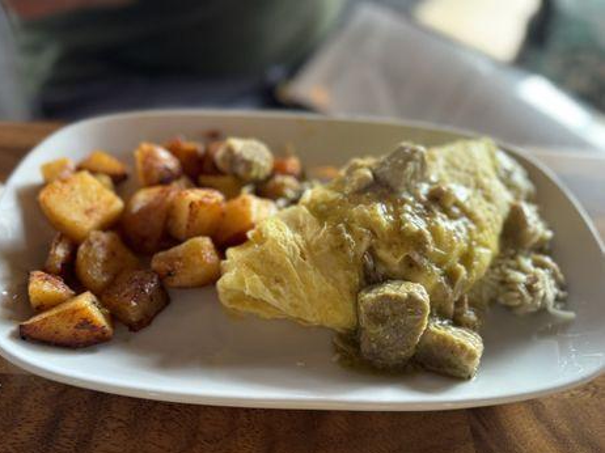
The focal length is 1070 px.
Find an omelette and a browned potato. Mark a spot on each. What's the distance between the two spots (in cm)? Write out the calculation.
Omelette: pixel (396, 254), depth: about 50.2 cm
Browned potato: pixel (71, 324), depth: about 48.6 cm
Difference in the image plane: about 15.3 cm
Depth difference = 50.2 - 48.6 = 1.6 cm
Straight-line distance = sqrt(difference in the image plane^2 + depth difference^2) = sqrt(15.3^2 + 1.6^2) = 15.4 cm
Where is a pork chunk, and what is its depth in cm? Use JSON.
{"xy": [392, 322], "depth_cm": 47.9}
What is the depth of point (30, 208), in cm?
55.7
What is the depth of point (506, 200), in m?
0.557
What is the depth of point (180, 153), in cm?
59.5
